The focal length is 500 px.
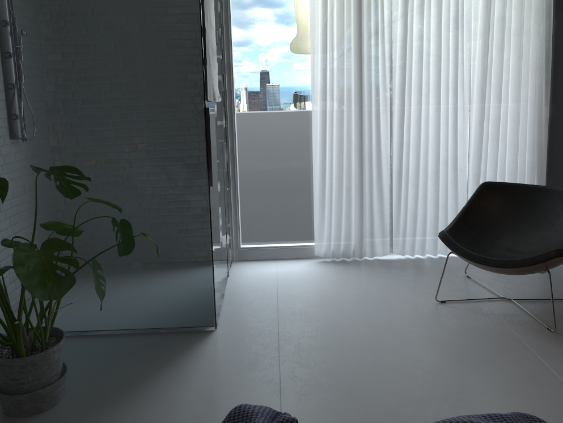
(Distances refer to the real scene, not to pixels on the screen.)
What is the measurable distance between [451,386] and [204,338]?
131 centimetres

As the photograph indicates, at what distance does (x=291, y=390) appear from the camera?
2350 mm

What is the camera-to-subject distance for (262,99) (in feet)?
12.7

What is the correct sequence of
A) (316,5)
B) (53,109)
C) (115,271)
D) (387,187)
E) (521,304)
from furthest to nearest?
1. (387,187)
2. (316,5)
3. (521,304)
4. (115,271)
5. (53,109)

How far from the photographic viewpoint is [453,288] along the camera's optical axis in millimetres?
3431

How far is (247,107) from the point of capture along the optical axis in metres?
3.90

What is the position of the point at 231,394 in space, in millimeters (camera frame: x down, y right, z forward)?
(821, -225, 2336)

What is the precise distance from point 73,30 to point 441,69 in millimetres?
2628

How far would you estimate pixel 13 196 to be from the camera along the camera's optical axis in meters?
2.76

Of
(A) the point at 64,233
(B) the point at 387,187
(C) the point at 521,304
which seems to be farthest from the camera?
(B) the point at 387,187

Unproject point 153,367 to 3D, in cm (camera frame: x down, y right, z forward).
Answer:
(77, -64, 258)

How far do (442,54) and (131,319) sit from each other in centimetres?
288

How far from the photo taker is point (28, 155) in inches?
107

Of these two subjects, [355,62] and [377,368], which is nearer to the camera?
[377,368]

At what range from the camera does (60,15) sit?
254 centimetres

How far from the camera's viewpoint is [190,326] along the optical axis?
2950mm

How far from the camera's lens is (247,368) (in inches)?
100

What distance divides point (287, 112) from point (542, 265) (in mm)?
2093

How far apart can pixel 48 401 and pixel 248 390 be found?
868 millimetres

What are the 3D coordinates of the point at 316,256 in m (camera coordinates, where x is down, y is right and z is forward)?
(0.36, 0.28, 4.14)

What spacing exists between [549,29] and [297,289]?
271cm

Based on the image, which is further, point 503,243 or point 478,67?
point 478,67

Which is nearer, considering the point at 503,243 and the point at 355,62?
the point at 503,243
